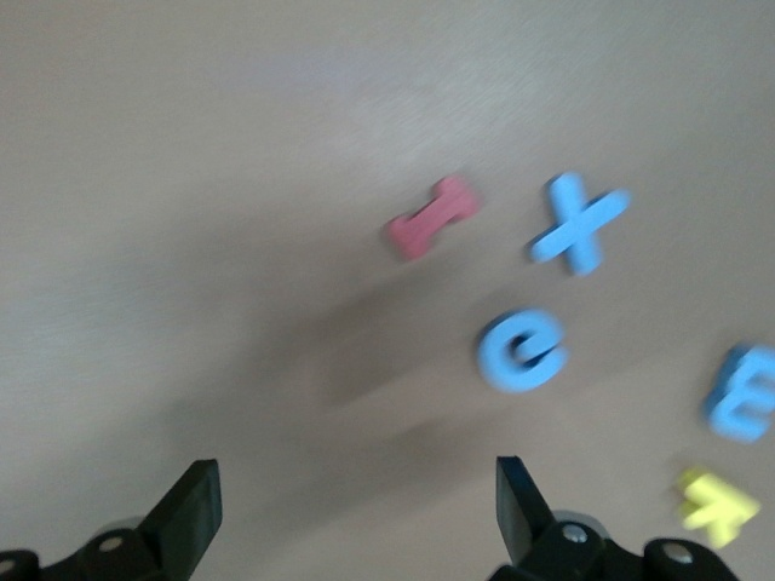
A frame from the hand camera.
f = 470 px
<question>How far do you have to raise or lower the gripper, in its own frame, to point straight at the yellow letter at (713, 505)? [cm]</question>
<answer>down 3.8</answer>
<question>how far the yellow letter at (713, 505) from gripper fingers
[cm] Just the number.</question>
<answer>16.1</answer>
